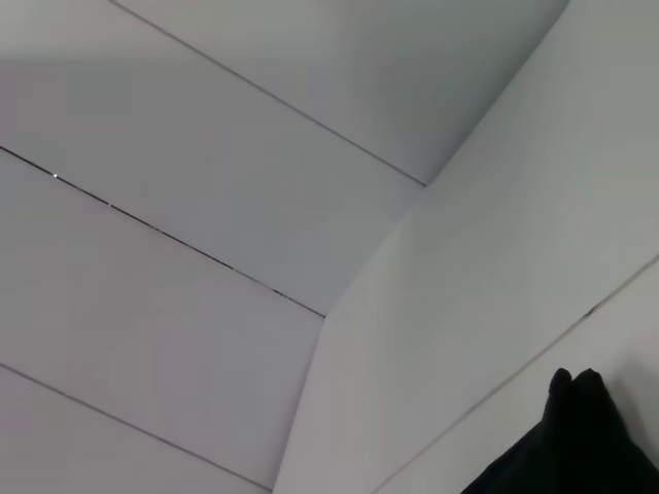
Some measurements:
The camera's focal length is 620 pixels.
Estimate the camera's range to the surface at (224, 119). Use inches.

42.5 inches

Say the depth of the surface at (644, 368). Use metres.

0.378 metres

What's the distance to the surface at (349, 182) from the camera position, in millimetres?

1126 millimetres

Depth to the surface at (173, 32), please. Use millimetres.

1001 millimetres

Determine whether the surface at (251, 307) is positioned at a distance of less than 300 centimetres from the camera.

yes

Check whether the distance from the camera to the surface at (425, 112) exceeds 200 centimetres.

no

